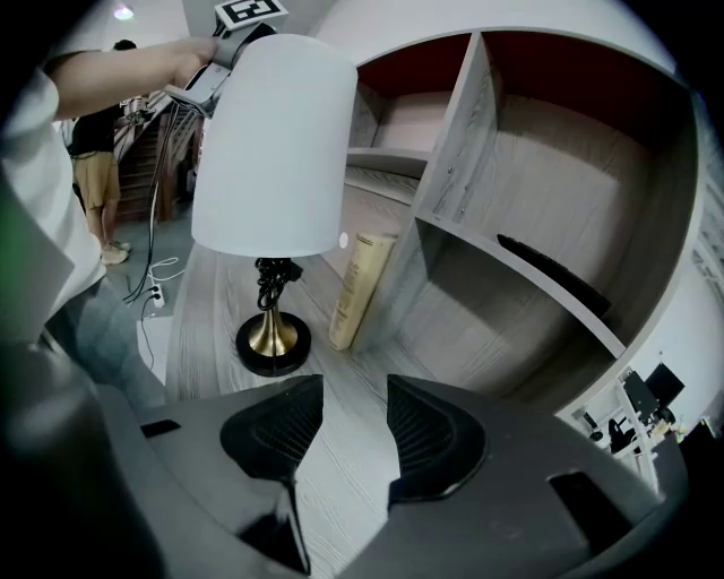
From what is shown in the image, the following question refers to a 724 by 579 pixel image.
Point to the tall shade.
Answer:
[272, 146]

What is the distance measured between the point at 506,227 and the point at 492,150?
0.445 ft

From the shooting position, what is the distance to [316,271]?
0.558 m

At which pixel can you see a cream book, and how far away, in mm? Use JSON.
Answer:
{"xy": [359, 288], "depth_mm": 262}

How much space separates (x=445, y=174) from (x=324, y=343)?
351 mm

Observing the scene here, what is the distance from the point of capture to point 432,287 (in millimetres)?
333

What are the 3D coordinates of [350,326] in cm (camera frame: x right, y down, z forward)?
(-2.2, 6.7, 30.1)

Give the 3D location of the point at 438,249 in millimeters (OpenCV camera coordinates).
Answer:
(134, -70, 283)

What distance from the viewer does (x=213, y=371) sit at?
0.705 ft

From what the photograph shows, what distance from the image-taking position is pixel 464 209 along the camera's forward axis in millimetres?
257

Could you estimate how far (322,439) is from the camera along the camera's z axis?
0.639ft

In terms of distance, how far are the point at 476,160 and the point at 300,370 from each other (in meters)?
0.454

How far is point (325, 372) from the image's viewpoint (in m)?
0.285

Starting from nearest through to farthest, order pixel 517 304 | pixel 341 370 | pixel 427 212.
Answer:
pixel 427 212, pixel 517 304, pixel 341 370

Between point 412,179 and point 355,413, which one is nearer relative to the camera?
point 355,413

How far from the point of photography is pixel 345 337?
0.316 m

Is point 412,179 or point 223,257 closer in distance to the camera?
point 412,179

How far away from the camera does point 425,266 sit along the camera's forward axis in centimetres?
29.3

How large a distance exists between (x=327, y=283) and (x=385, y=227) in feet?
0.788
